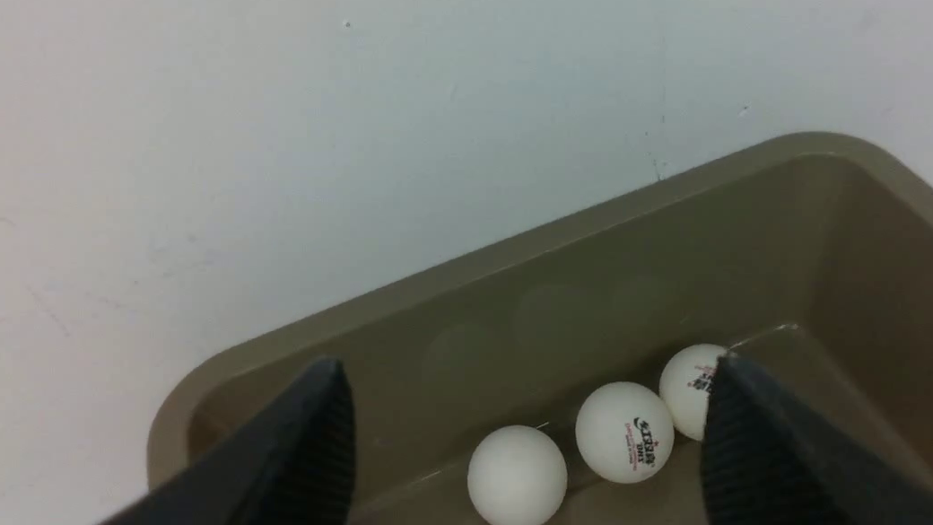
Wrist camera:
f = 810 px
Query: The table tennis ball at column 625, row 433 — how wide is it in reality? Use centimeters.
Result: I'd put it at 3.8 cm.
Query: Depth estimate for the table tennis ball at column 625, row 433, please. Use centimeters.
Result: Looks like 31.0 cm.
